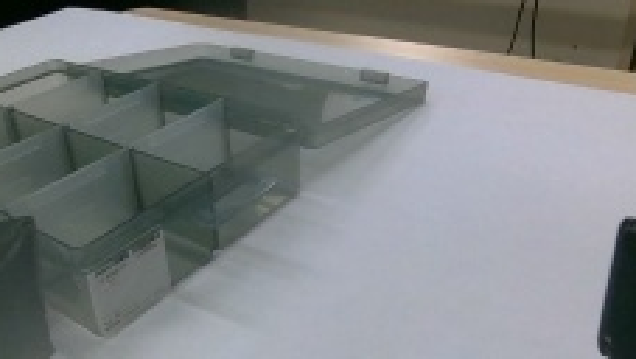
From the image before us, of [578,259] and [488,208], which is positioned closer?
[578,259]

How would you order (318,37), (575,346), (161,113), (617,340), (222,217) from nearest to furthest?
(617,340) < (575,346) < (222,217) < (161,113) < (318,37)

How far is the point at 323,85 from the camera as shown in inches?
16.95

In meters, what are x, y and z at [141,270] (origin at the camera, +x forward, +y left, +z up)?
(0.218, 0.065, -0.033)

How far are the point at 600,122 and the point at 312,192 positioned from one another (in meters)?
0.179

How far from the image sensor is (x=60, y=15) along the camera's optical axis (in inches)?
25.90

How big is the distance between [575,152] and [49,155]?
10.58 inches

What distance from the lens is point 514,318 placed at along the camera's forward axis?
0.734 ft

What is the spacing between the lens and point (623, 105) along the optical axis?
0.384 metres

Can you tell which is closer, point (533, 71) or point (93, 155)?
point (93, 155)

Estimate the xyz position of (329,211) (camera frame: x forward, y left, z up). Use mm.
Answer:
(289, -5, -15)

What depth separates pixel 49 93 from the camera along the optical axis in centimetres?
32.9

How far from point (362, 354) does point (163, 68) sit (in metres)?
0.331

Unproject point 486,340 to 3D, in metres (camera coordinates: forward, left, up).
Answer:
(0.214, -0.058, -0.056)

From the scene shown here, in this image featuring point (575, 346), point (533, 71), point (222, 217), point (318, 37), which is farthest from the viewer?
point (318, 37)

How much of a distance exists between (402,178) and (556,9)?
51.00 inches

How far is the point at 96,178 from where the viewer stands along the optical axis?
24.9 cm

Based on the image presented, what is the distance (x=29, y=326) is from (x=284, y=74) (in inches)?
15.09

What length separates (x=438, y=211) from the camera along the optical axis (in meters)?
0.287

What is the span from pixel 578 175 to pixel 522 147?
0.121 feet

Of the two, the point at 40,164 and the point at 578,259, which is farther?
the point at 40,164

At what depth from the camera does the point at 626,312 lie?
8.3 centimetres

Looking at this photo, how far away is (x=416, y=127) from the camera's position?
0.368m
